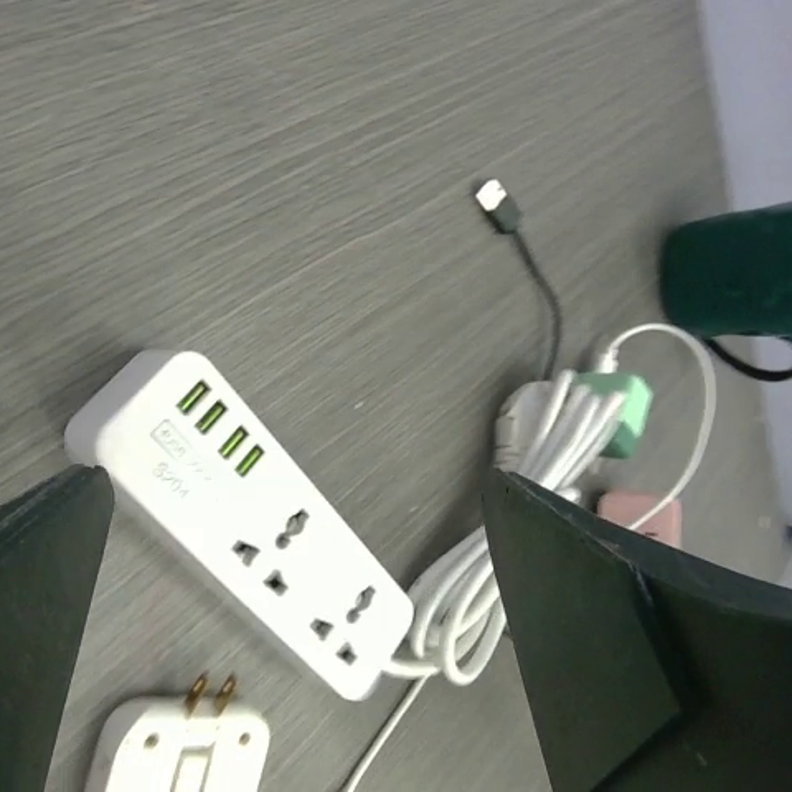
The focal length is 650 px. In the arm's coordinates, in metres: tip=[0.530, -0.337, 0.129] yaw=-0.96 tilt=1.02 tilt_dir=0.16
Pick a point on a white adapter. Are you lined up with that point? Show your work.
White adapter: at (193, 462)
Spot straight below the gripper: (165, 456)
Gap right in the picture ≈ 0.010 m
Gap up in the picture ≈ -0.003 m
Picture right, in the arm's axes = (cos(yaw), sin(yaw)) = (cos(-0.96), sin(-0.96)) = (0.574, -0.819)
Picture up, in the arm's axes = (-sin(yaw), cos(yaw)) = (0.819, 0.574)
Move = gap right × picture right + gap up × picture up = 0.010 × (0.574, -0.819) + (-0.003) × (0.819, 0.574) = (0.003, -0.010) m
Goal = tip + move = (0.530, -0.337) + (0.003, -0.010) = (0.533, -0.347) m
Distance to move = √(0.003² + (-0.010)²) = 0.010 m
Lined up (within 0.02 m)? 0.010 < 0.02, so yes
